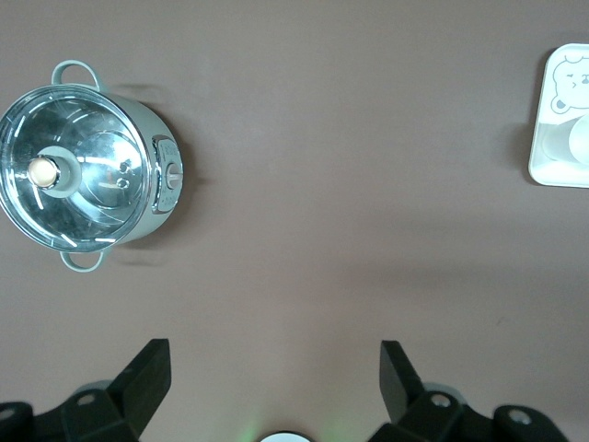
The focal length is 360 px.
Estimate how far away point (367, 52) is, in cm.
58.5
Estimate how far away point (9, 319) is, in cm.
70.5
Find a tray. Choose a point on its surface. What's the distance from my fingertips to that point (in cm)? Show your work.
Where the fingertips would meet: pixel (275, 359), depth ~ 16.4 cm
Tray: pixel (537, 170), depth ~ 58.7 cm
Ahead = object depth - fingertip depth = 58.7 - 16.4 = 42.3 cm
Right of the fingertips ~ 40.8 cm
Down from the fingertips ~ -15.2 cm
Distance = sqrt(ahead**2 + right**2 + down**2) = sqrt(42.3**2 + 40.8**2 + (-15.2)**2) = 60.7 cm
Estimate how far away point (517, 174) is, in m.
0.600
